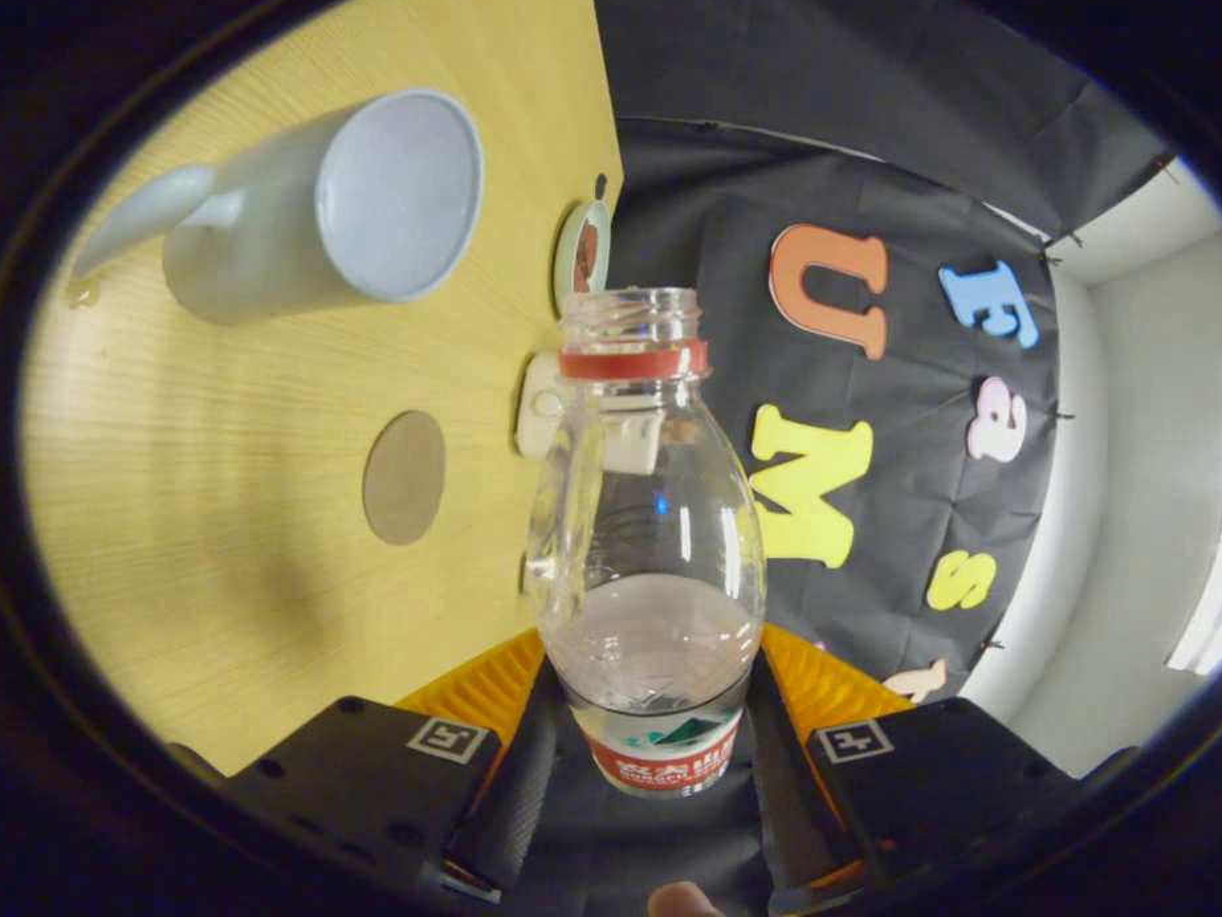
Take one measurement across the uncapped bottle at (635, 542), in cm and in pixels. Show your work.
Actual span ≈ 5.5 cm
Edges: (526, 548), (761, 537)
Apparent span = sqrt((761 - 526)^2 + (548 - 537)^2) = 235 px
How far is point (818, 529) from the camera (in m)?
0.88
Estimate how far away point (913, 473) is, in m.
0.90
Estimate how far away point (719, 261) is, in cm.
80.9
